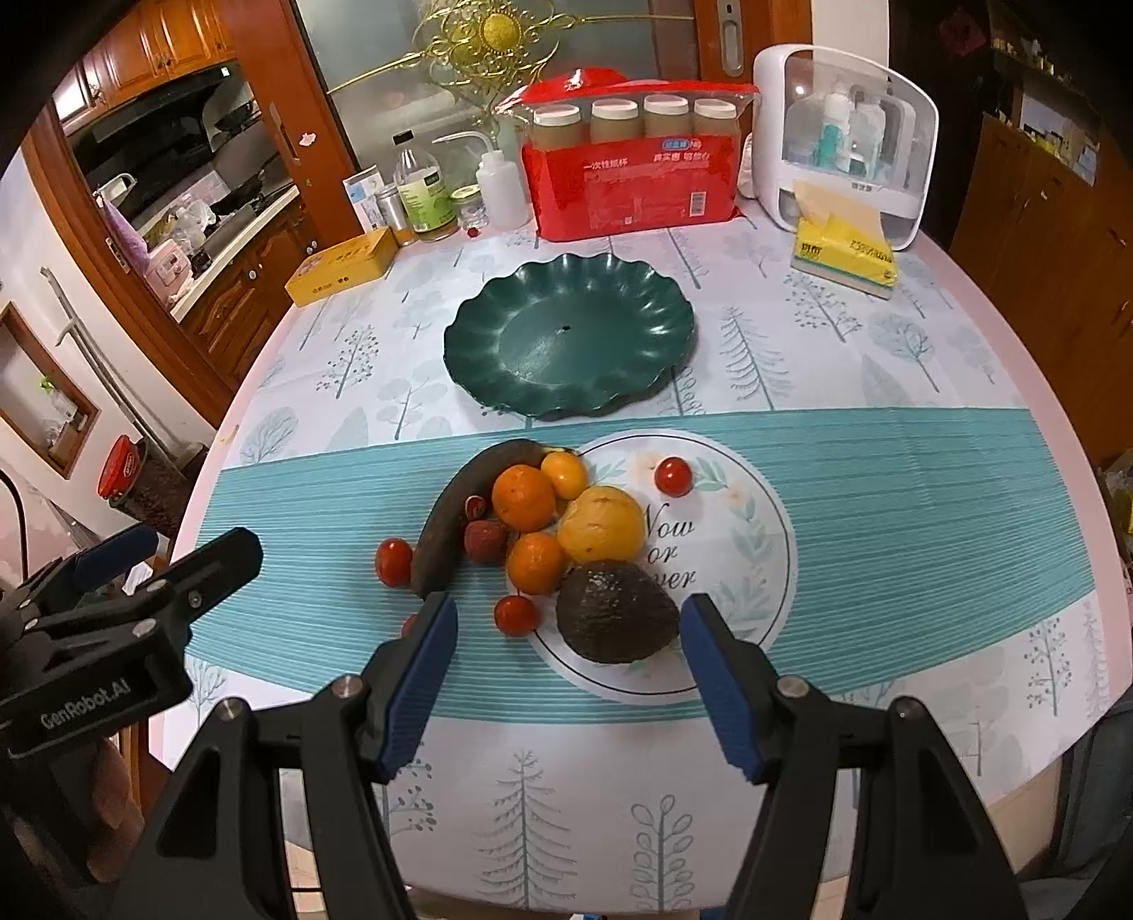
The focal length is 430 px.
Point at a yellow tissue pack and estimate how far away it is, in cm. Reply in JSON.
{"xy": [840, 244], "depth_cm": 37.5}
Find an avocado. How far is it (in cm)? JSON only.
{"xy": [615, 618], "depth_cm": 22.0}
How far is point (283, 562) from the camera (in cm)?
33.2
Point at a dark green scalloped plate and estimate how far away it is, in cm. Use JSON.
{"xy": [572, 333], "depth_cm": 40.5}
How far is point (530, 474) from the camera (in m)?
0.29
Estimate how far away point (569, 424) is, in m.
0.36
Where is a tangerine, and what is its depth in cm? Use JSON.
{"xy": [521, 493], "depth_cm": 28.4}
